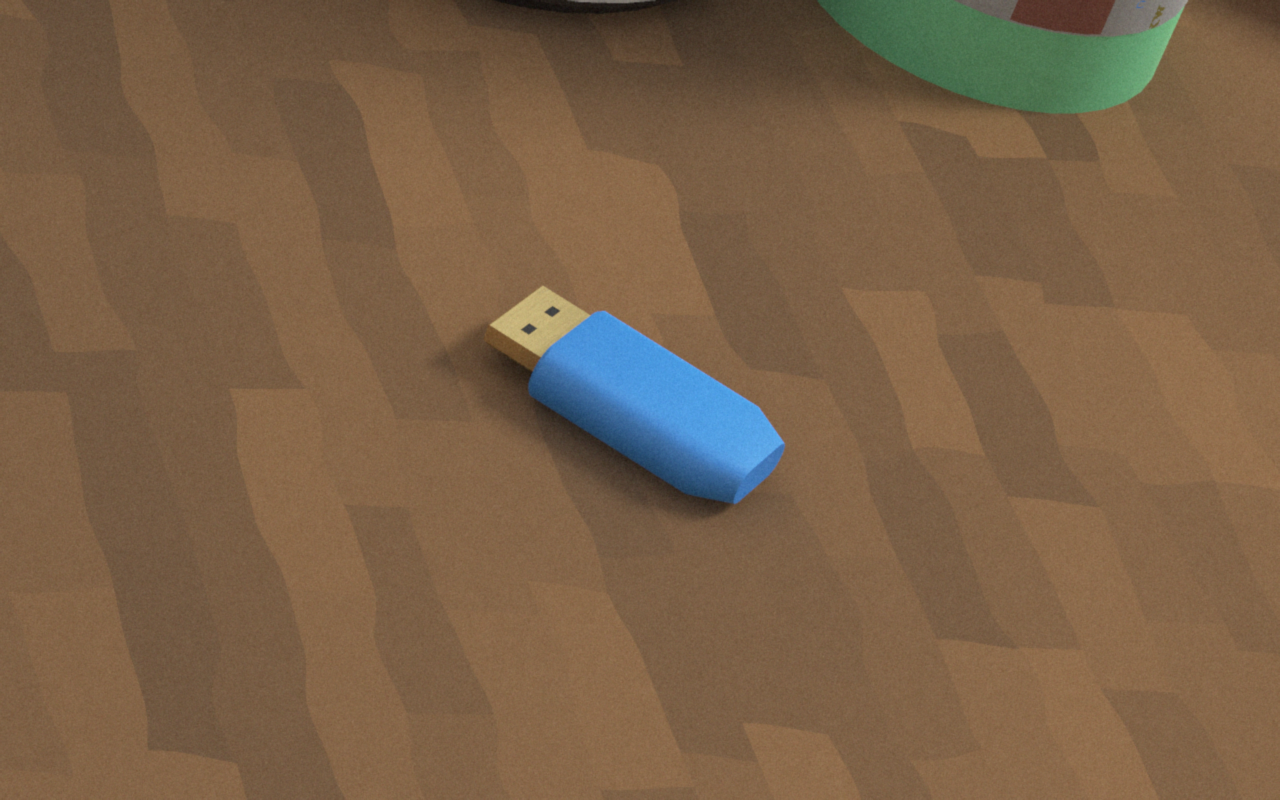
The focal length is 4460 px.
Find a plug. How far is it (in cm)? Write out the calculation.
Position in the image: (638, 397)
Endpoints: (503, 314), (765, 477)
Size in pixels = √((765 − 503)² + (477 − 314)²) = 309 px
Actual size ≈ 4.2 cm
Depth = focal length × actual size ÷ size in pixels = 4460 × 4.2 ÷ 309 = 60.6 cm
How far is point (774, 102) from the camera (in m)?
0.675
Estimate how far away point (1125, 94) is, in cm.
70.5
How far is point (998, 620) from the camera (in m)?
0.592
